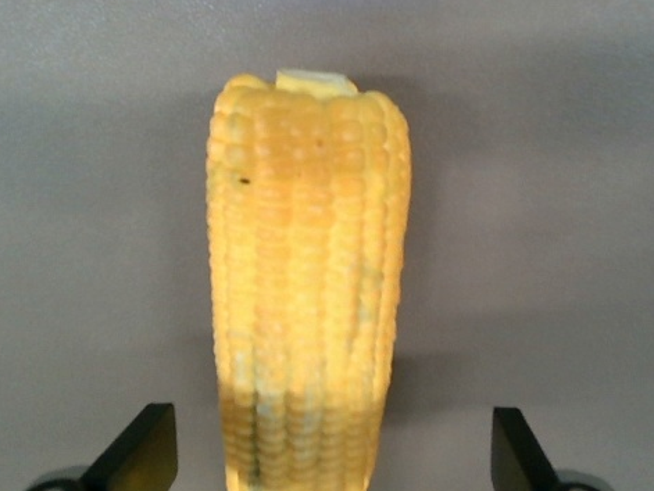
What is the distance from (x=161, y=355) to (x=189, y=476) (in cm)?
5.0

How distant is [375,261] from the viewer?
0.121 metres

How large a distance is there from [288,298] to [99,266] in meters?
0.086

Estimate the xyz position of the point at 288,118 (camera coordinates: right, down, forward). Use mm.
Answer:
(-8, -26, 109)

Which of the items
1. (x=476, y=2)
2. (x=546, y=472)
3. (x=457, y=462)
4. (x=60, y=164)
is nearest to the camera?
(x=546, y=472)

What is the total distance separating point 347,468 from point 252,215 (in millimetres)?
76

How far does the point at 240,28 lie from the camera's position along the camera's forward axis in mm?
147

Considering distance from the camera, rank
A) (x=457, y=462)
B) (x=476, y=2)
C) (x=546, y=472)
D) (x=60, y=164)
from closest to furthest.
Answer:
(x=546, y=472) < (x=476, y=2) < (x=60, y=164) < (x=457, y=462)

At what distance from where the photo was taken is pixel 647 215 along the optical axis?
0.153m

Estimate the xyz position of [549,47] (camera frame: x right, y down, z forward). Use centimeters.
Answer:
(6.1, -5.4, 14.0)

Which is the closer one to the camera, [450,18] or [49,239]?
[450,18]

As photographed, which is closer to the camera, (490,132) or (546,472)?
(546,472)

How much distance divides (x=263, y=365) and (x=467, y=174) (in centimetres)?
7.9

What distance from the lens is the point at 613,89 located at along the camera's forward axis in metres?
0.142

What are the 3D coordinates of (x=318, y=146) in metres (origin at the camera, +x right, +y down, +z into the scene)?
(-0.002, -0.020, 0.109)

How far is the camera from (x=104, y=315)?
0.596 ft

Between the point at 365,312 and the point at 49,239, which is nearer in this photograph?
the point at 365,312

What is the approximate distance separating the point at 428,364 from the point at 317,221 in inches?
3.40

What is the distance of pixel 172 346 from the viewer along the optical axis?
18.3 centimetres

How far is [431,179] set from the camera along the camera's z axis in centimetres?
15.6

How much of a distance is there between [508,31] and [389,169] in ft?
0.197

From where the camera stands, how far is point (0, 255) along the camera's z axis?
177 millimetres

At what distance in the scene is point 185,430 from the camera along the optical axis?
19.5 cm
